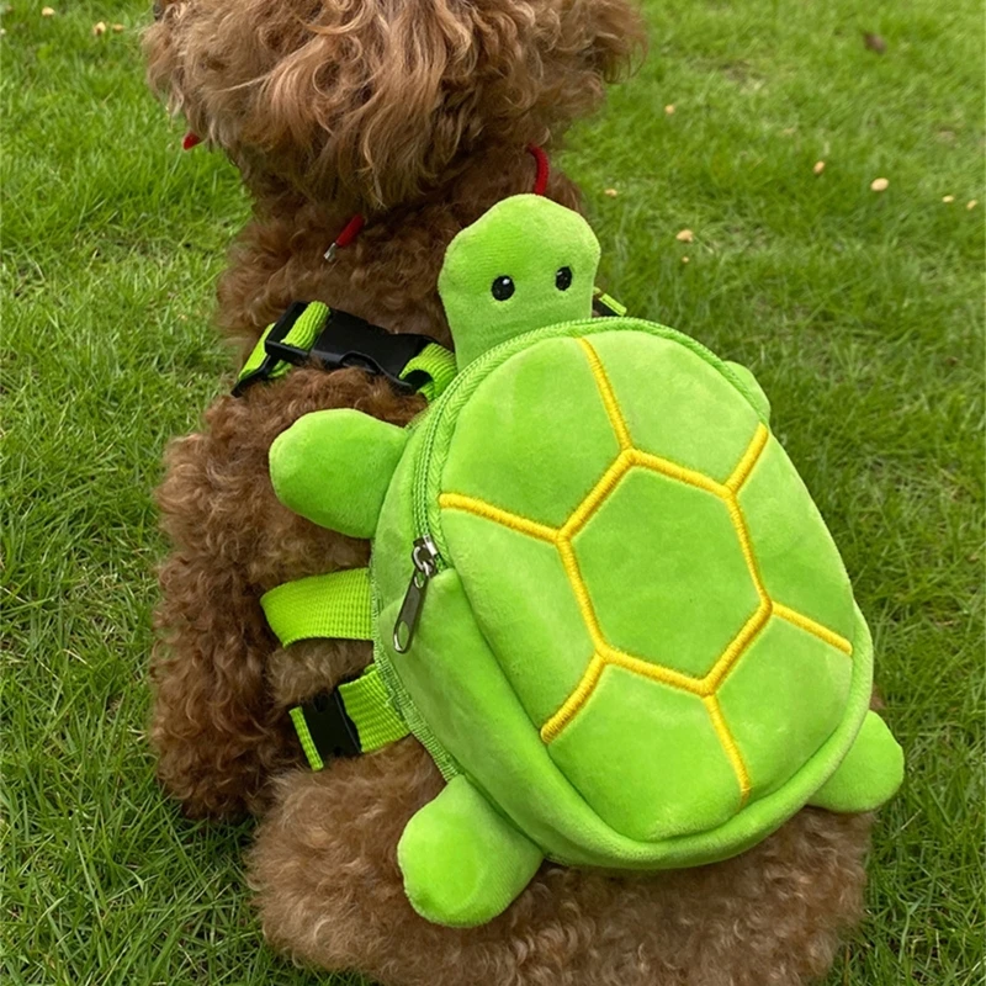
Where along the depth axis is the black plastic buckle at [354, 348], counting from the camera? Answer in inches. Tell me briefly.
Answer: Close to 22.4 inches.
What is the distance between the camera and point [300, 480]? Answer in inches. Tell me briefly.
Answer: 20.0 inches.
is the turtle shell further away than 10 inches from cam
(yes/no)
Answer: yes
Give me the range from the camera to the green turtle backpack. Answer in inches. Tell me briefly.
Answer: 19.2 inches, roughly.
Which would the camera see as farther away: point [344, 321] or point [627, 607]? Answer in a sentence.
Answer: Point [344, 321] is deeper.
